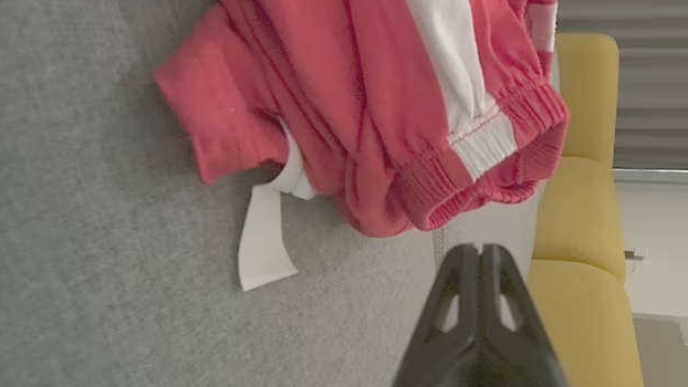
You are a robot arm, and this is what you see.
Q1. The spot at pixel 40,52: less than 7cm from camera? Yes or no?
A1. No

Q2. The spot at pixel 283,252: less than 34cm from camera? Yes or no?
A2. Yes

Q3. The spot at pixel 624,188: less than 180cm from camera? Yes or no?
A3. No

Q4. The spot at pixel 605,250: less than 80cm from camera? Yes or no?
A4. No

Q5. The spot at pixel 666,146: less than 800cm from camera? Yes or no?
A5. Yes

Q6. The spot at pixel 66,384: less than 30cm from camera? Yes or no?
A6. Yes

